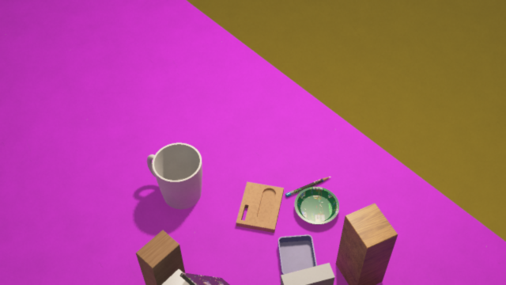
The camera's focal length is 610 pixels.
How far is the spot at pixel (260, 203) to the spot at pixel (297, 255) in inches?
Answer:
5.1
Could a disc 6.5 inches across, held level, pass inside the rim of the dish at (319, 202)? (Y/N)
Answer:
N.
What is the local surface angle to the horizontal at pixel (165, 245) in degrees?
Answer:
0
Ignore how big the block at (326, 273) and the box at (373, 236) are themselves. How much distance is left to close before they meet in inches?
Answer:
1.2
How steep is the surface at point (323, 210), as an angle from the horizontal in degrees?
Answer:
0
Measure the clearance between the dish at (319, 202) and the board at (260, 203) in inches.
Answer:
1.1
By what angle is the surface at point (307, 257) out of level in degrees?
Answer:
0
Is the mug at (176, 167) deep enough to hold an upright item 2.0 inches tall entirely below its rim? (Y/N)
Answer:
Y.
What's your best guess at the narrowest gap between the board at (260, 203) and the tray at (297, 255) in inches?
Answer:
0.9
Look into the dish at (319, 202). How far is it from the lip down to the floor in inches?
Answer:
0.5
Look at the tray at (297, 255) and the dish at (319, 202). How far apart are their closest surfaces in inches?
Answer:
1.1
